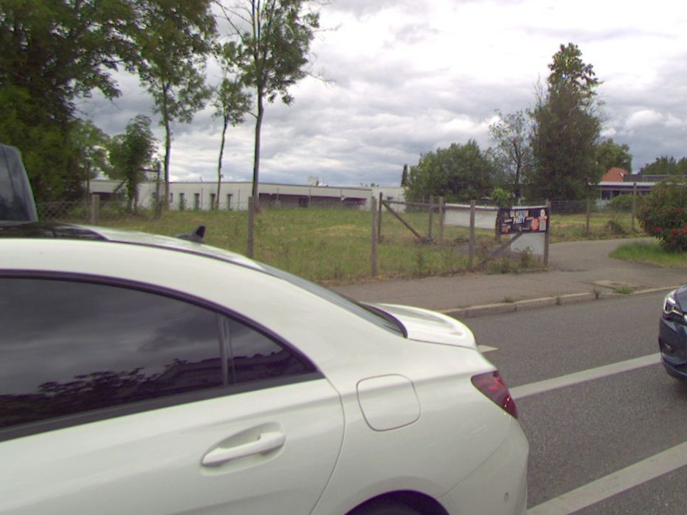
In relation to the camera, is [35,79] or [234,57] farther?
[234,57]

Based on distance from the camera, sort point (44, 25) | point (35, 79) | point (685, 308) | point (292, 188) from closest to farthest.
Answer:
point (685, 308)
point (44, 25)
point (35, 79)
point (292, 188)

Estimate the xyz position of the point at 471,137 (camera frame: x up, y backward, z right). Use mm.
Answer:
(9144, -56498, 10239)

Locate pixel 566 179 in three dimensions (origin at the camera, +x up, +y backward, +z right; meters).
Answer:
(6.01, -57.26, 18.10)

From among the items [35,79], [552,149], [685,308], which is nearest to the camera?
[685,308]

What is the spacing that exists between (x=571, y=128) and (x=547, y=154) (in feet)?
9.05

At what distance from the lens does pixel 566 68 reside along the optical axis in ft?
204

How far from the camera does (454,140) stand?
55.8 m

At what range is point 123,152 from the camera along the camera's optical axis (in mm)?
27293

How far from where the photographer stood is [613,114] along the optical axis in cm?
5600

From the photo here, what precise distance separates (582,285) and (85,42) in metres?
19.5

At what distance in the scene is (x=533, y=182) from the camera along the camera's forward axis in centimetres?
5826

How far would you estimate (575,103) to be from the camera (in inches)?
2244

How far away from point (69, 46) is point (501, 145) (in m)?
42.4

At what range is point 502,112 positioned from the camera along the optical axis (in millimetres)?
58049

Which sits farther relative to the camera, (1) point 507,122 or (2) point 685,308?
(1) point 507,122

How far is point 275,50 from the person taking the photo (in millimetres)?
32870

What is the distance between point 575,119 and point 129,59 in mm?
38628

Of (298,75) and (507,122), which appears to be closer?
(298,75)

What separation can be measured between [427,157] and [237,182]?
16581 millimetres

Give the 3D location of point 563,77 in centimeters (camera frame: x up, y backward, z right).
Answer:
(1365, -5533, 1741)

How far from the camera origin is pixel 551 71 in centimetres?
6362

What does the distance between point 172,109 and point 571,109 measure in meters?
33.8
